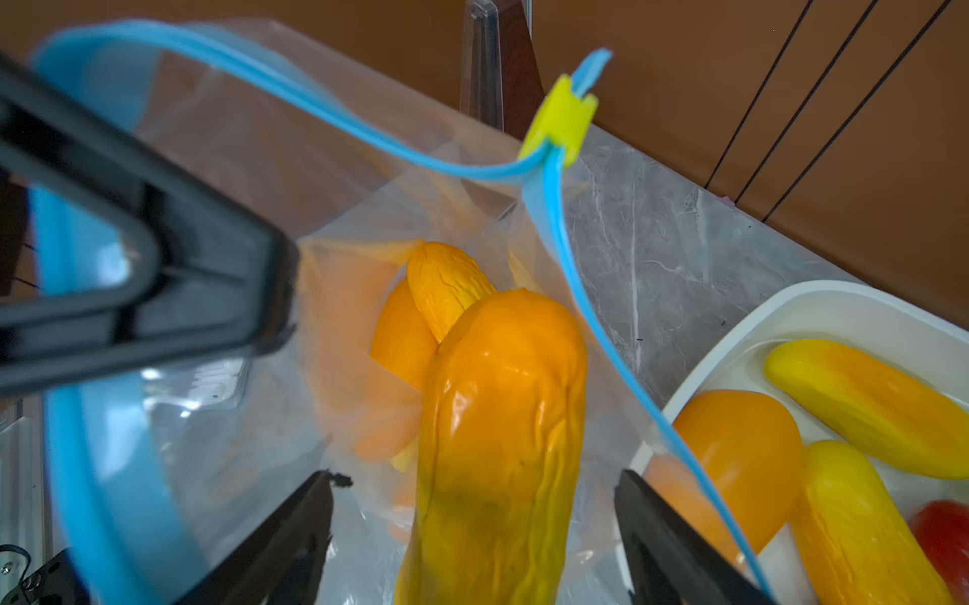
Measure the sideways offset of the mango at (822, 370) from the jaws. Use millimetres. -> Right by 266 mm
how much further forward from the fingertips to the mango at (822, 370)
Use millimetres. -> 148 mm
